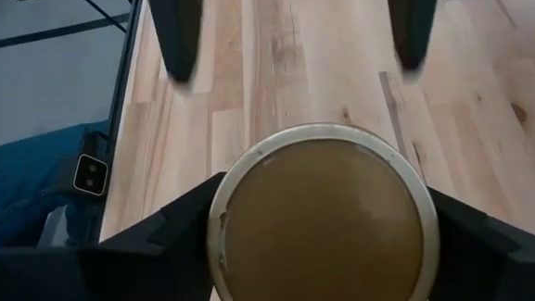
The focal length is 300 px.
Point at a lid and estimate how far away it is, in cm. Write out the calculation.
Pixel: (324, 234)
Edge pixels: (210, 212), (435, 212)
Span in pixels = 435 - 210 = 225 px
True span ≈ 5.3 cm
Depth = focal length × true span / span in pixels = 300 × 5.3 / 225 = 7.1 cm
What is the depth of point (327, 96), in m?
0.38
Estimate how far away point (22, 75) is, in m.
1.72
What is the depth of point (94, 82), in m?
1.58
